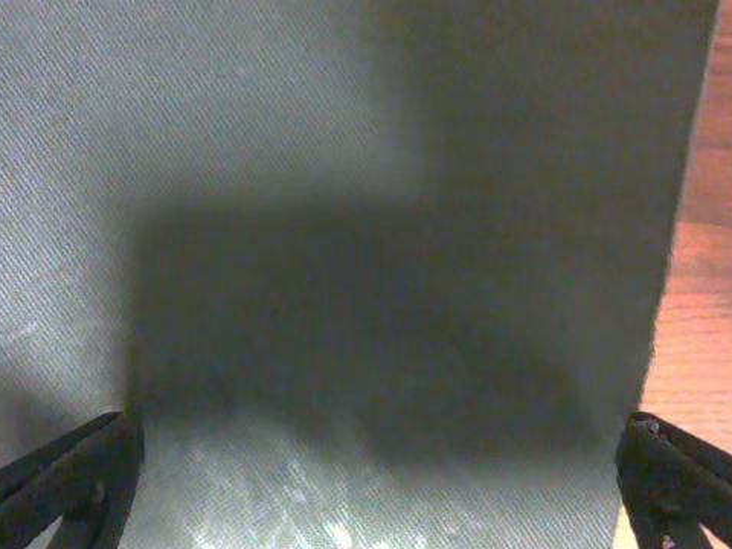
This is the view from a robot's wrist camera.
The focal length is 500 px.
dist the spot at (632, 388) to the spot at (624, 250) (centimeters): 5.0
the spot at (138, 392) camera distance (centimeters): 16.2
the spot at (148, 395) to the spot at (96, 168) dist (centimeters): 7.5
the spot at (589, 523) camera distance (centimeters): 17.0
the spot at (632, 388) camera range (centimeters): 17.6
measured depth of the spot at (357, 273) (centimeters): 16.9
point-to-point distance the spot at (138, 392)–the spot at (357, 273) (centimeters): 8.2
